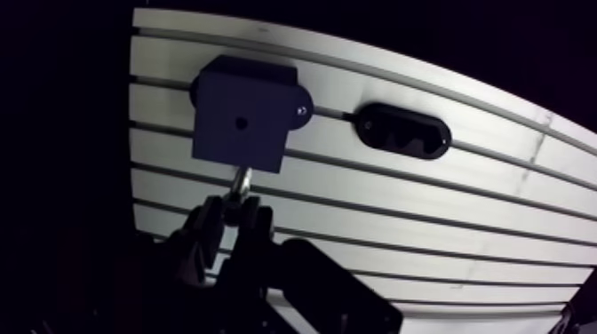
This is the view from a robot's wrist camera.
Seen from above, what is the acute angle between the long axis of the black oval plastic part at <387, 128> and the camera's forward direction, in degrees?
85
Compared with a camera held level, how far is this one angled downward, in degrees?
63
